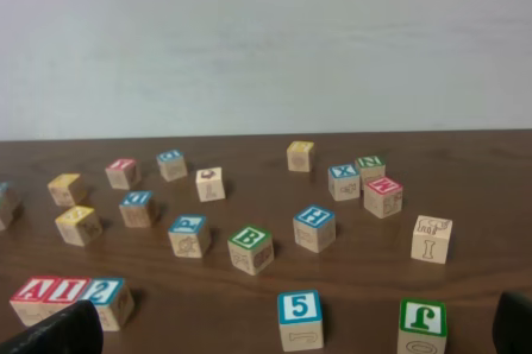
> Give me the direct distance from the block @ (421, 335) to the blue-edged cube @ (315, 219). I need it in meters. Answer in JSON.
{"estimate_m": 0.150}
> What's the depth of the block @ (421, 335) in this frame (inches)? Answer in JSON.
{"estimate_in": 9.9}
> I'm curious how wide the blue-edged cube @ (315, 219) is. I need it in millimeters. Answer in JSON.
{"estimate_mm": 43}
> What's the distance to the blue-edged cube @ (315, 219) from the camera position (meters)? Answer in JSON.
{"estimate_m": 0.370}
